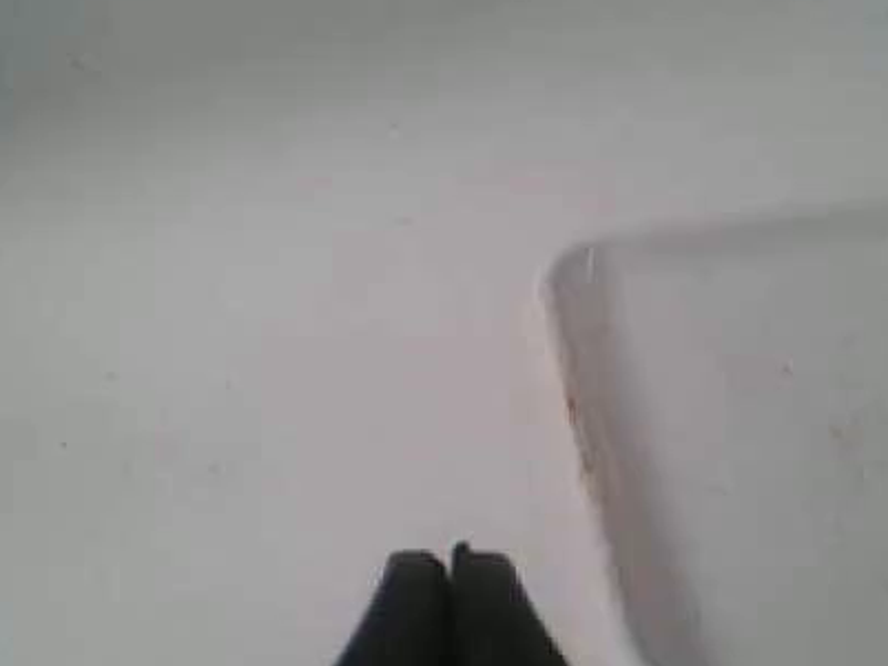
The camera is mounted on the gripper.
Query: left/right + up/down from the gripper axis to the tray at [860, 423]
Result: Aligning the claw with the tray at [860, 423] in the gripper's own frame takes 12.2 cm to the right and 6.3 cm down.
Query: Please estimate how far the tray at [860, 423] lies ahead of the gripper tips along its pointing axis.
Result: Depth-wise, along the approach, the tray at [860, 423] lies in front of the fingers by 19.0 cm.
